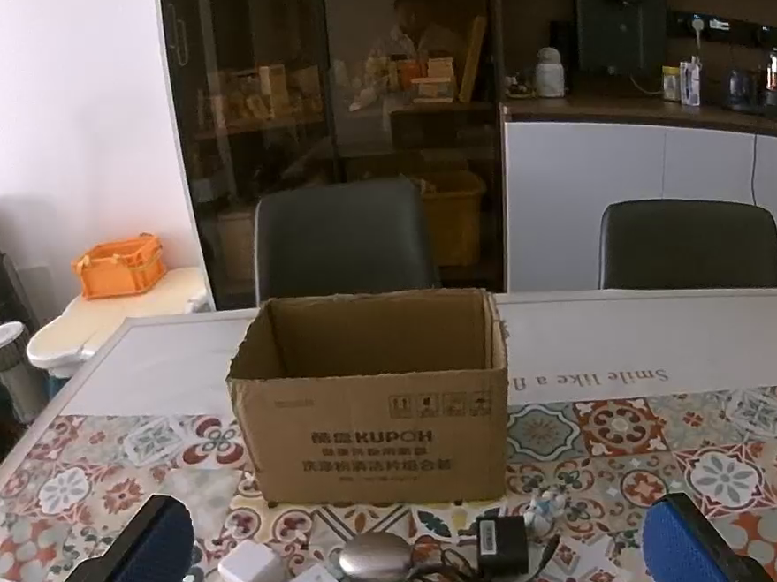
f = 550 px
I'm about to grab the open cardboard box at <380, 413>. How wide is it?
My estimate is 23.2 cm.

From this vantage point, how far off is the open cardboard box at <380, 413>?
Roughly 44.5 cm from the viewpoint.

